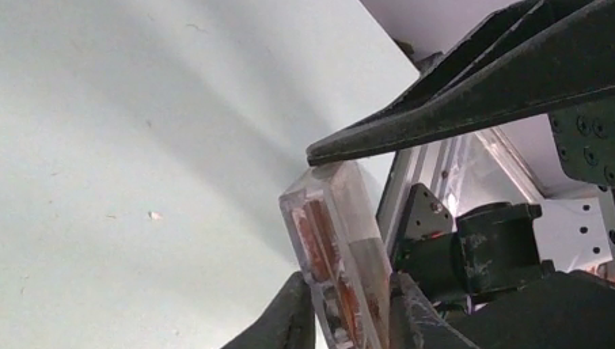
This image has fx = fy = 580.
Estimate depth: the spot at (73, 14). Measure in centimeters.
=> 41.4 centimeters.
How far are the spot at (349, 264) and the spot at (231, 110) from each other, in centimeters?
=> 36.8 centimeters.
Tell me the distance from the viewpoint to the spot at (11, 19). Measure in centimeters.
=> 38.3 centimeters.
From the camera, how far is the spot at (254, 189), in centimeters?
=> 47.4 centimeters.
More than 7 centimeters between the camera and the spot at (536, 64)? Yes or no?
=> Yes.
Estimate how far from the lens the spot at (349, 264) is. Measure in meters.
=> 0.129 meters.
